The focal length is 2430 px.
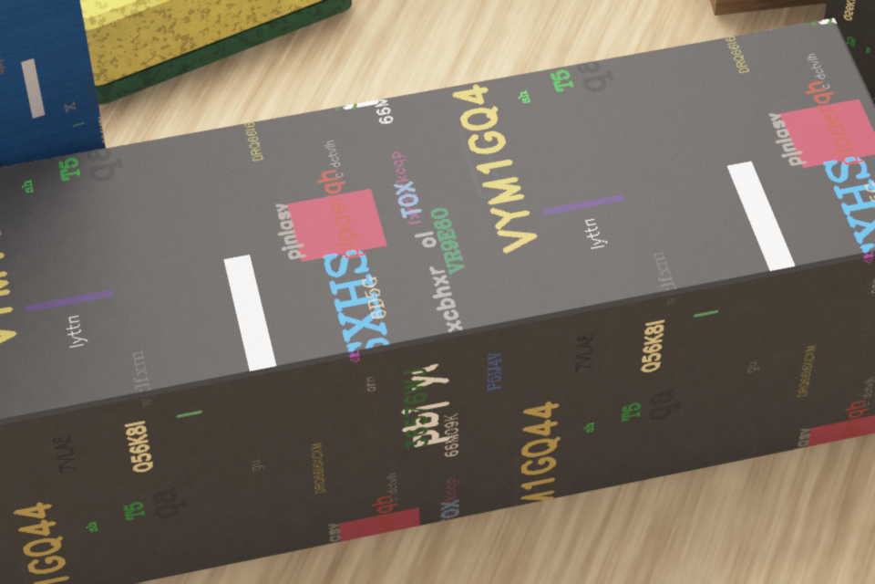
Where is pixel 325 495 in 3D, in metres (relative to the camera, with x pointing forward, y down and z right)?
(0.513, 0.043, -0.024)

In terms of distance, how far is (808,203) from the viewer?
500 millimetres

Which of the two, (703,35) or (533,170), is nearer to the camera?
(533,170)

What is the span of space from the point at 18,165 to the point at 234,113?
10.7 centimetres

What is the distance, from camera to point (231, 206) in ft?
1.643

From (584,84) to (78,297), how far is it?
0.118 m

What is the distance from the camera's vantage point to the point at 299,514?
1.694 feet

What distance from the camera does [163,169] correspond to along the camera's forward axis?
50.7cm

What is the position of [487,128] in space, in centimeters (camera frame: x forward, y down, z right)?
(51.4, -3.5, 1.0)

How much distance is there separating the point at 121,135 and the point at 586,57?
0.119 metres

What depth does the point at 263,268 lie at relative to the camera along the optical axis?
49.1cm

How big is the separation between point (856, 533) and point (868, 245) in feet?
0.236

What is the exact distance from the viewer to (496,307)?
48.4cm

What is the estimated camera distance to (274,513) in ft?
1.686

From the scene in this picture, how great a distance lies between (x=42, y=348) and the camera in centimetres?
47.9

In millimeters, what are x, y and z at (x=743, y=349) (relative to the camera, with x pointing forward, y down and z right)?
(507, 12, 64)

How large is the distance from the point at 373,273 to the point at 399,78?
135 mm

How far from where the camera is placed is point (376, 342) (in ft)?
1.571

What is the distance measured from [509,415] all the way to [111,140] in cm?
15.0

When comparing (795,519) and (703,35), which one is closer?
(795,519)
